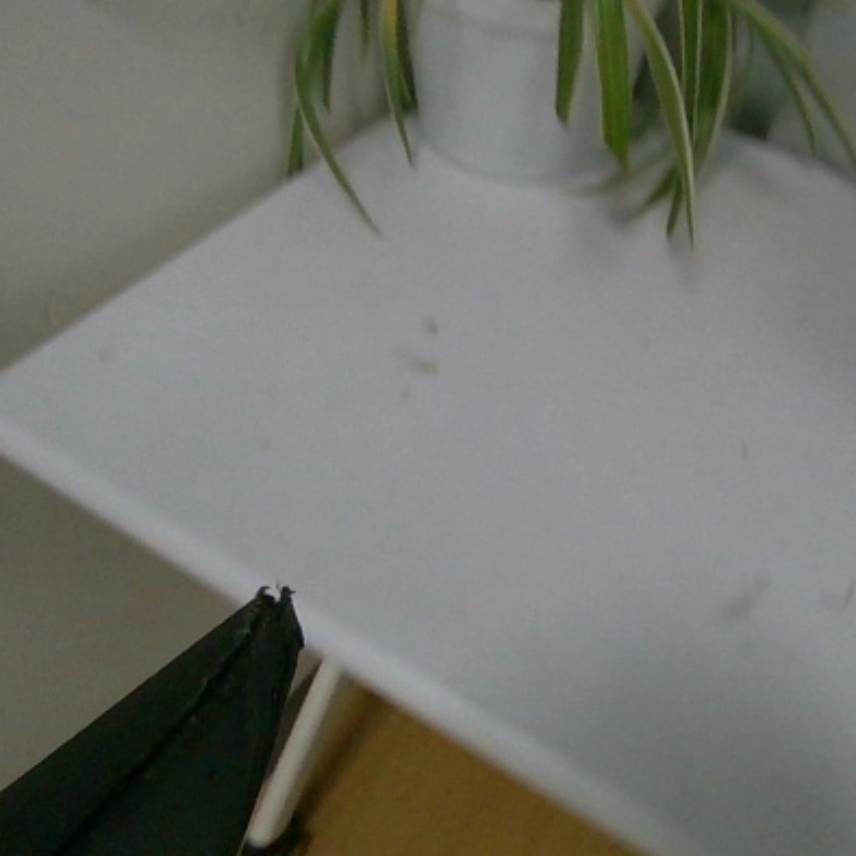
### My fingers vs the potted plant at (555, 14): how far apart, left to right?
Left by 7 mm

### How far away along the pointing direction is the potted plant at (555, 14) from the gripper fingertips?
426 mm

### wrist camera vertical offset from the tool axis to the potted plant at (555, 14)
Up by 26 mm

